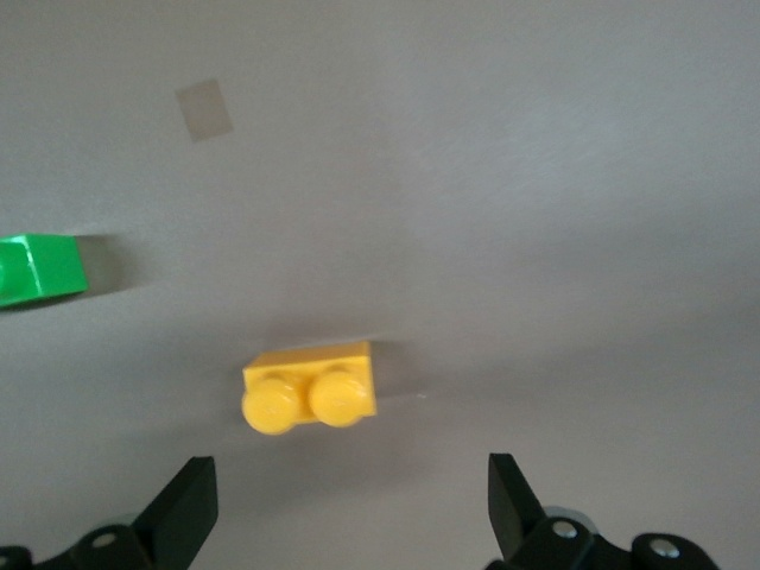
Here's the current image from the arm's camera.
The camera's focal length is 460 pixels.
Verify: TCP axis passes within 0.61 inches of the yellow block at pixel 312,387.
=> no
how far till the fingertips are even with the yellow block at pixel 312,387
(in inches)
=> 2.3 inches
